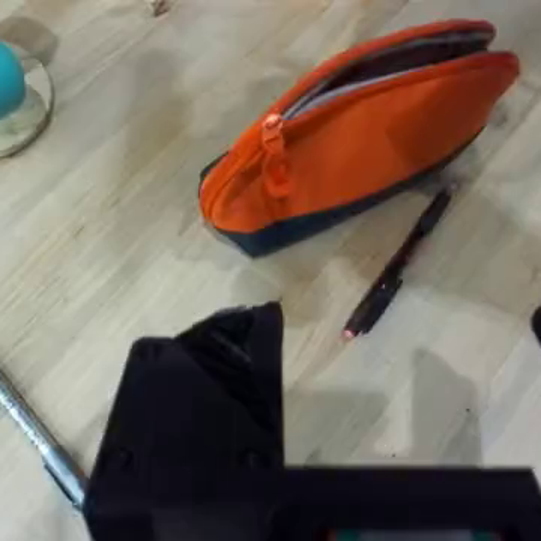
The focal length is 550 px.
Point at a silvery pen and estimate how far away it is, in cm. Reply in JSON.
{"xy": [18, 414], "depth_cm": 33.7}
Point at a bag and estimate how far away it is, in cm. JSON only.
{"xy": [364, 128], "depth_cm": 33.0}
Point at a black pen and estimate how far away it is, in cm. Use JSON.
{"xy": [398, 269], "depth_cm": 38.3}
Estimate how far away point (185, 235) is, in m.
0.39
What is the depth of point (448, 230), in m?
0.40
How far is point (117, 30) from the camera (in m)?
0.43
